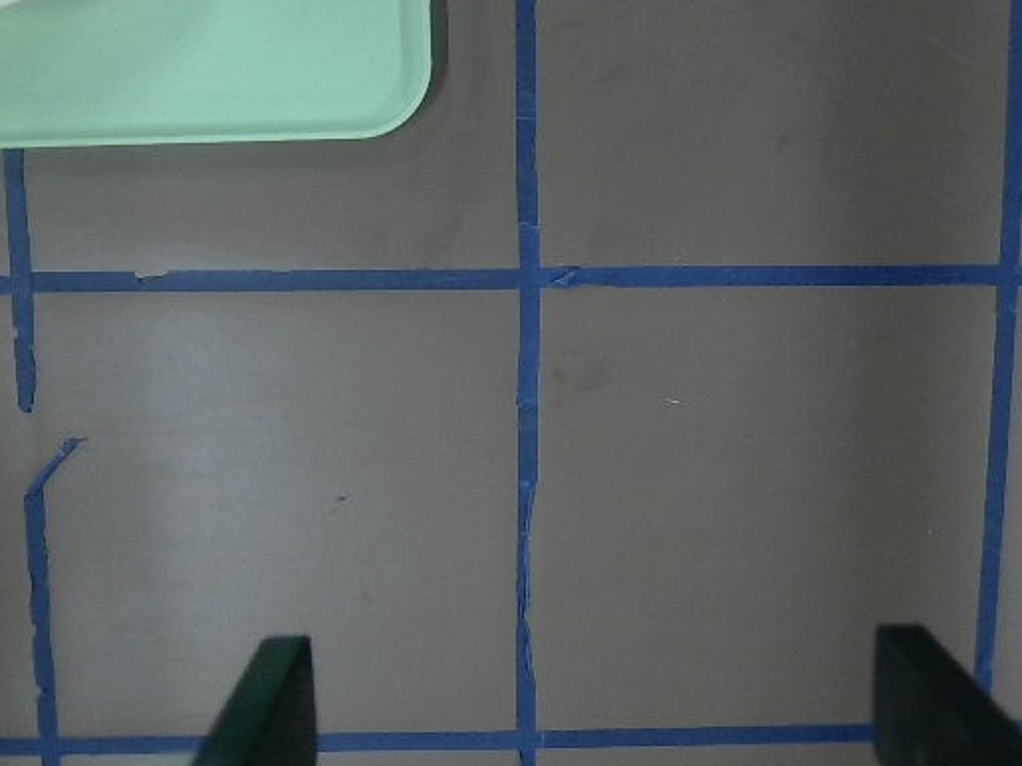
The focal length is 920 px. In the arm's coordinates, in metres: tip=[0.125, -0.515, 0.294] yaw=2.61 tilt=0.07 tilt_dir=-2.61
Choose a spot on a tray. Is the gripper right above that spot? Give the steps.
Tray: at (253, 8)
Going straight down, the gripper lands at: (531, 409)
Gap right in the image ≈ -0.125 m
Gap up in the image ≈ 0.193 m
Image right, in the arm's axes = (cos(yaw), sin(yaw)) = (cos(2.61), sin(2.61)) = (-0.862, 0.507)
Image up, in the arm's axes = (-sin(yaw), cos(yaw)) = (-0.507, -0.862)
Move = gap right × image right + gap up × image up = -0.125 × (-0.862, 0.507) + 0.193 × (-0.507, -0.862) = (0.010, -0.230) m
Target = tip + move = (0.125, -0.515) + (0.010, -0.230) = (0.135, -0.745) m
Distance to move = √(0.010² + (-0.230)²) = 0.230 m
Lined up (within 0.02 m)? 0.230 ≥ 0.02, so no
